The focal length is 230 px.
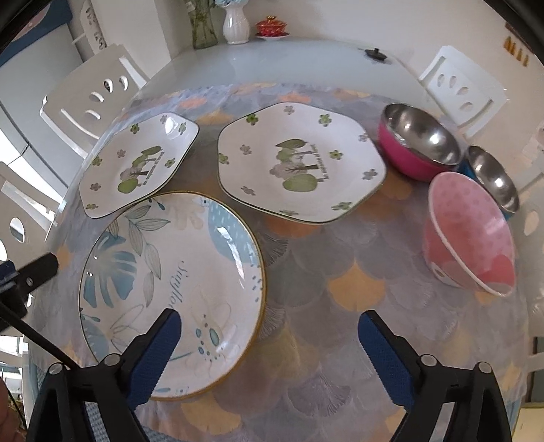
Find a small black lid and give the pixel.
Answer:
(375, 54)

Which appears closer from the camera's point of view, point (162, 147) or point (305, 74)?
point (162, 147)

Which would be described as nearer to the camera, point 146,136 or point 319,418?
point 319,418

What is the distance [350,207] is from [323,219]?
0.098ft

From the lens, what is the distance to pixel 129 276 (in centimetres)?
20.3

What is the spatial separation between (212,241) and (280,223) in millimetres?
71

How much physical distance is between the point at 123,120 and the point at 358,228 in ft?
1.628

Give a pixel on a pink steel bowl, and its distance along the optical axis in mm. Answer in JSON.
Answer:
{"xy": [418, 145], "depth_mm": 260}

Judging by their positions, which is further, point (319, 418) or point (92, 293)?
point (92, 293)

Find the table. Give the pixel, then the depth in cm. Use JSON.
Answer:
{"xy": [338, 290], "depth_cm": 19.6}

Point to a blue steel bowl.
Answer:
[494,178]

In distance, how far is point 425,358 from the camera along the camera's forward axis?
59 mm

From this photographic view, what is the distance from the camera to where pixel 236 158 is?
26.1 centimetres

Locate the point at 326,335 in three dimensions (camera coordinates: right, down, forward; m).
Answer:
(0.048, 0.097, 0.175)

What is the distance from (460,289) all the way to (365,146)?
0.205 meters

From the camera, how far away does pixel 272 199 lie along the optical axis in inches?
9.49

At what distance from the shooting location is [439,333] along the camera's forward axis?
166mm

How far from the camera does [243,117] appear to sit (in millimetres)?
273

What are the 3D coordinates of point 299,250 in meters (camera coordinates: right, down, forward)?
(0.026, 0.028, 0.217)

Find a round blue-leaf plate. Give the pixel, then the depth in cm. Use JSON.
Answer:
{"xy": [172, 290], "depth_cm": 19.9}

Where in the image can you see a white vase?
[235, 23]

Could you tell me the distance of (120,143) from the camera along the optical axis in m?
0.294

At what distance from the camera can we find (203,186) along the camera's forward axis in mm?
262
